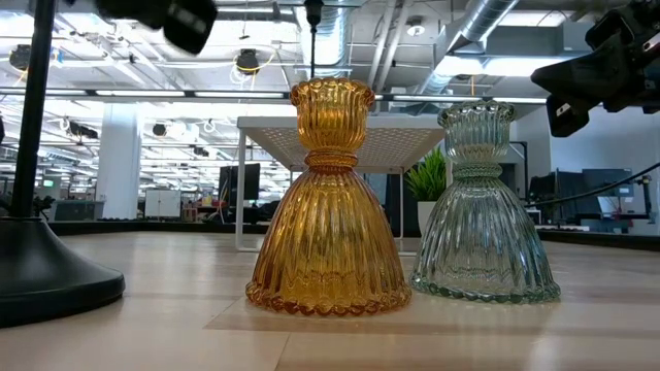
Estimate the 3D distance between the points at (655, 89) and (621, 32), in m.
0.078
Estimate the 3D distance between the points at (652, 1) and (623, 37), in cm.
3.7
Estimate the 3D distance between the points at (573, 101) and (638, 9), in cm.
10.6
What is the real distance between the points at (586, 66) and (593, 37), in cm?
8.0
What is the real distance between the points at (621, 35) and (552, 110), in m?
0.106
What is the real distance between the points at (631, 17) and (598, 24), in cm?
3.2
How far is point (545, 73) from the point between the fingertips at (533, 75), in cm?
1.0
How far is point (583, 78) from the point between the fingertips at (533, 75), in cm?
4.5
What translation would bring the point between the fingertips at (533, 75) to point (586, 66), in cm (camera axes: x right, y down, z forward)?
4.7, -0.5, -1.3
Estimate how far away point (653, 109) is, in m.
0.369
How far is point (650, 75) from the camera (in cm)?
33.7
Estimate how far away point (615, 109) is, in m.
0.372
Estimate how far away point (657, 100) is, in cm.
35.2
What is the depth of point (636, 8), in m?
0.350
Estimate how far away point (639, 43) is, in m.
0.331
